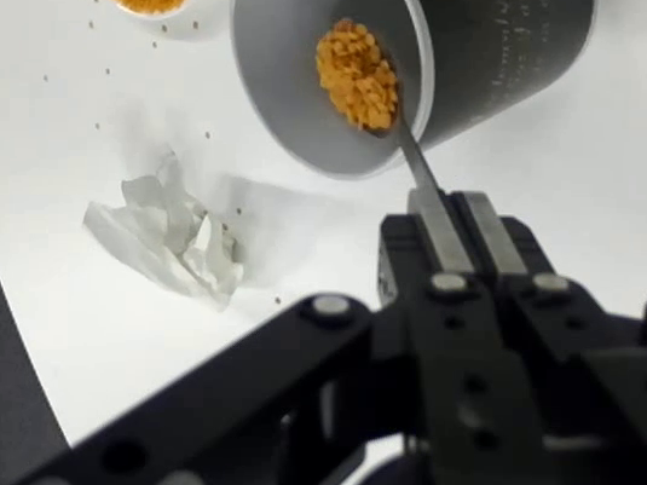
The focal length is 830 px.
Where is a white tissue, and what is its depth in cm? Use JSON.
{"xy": [162, 235], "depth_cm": 53.2}
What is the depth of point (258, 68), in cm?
29.8
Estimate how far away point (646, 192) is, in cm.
30.4
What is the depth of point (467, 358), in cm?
10.0
